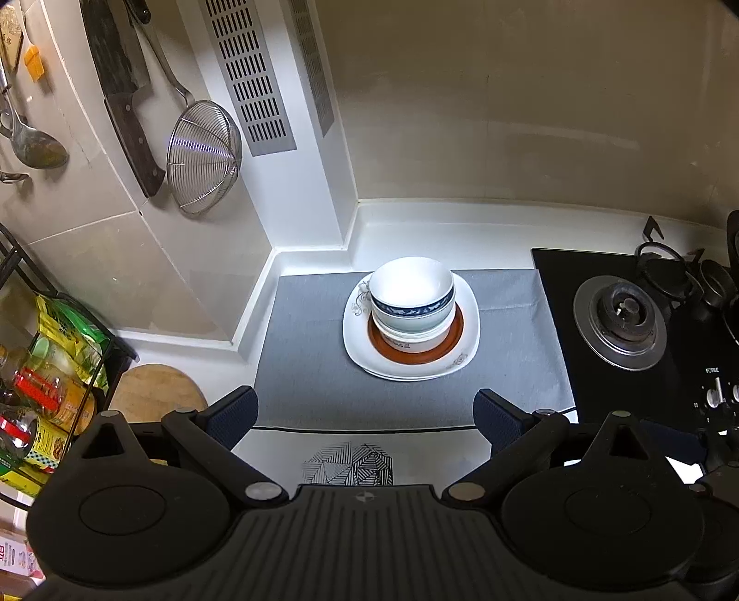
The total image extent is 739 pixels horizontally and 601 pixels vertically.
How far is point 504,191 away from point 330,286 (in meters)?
0.399

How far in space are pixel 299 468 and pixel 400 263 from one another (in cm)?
32.5

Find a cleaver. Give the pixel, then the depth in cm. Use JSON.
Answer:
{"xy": [125, 97], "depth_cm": 24.0}

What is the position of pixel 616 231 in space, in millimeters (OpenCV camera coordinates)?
(571, -183, 623)

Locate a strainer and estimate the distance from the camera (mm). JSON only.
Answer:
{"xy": [203, 157], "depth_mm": 364}

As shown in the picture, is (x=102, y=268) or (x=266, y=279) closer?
(x=102, y=268)

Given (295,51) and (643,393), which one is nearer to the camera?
(295,51)

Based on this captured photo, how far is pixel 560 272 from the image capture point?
58.7cm

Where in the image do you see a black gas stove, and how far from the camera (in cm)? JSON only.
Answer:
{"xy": [621, 319], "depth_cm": 46.6}

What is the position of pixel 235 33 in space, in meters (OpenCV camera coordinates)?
(-0.177, -0.374, 0.327)

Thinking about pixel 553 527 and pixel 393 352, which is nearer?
pixel 553 527

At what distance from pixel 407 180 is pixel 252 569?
2.282ft

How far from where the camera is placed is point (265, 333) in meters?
0.596

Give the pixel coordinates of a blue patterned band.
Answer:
(413, 310)

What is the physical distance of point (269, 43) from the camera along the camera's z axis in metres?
0.342

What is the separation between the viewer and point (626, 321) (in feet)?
1.549

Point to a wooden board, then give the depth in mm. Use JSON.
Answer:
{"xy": [157, 393], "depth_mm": 543}

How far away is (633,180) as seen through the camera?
20.86 inches

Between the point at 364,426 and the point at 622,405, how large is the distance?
1.344 ft

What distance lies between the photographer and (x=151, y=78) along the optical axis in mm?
273

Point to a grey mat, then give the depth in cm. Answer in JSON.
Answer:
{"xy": [314, 361], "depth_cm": 54.7}

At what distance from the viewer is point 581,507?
49 millimetres

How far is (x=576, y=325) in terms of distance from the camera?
0.517m
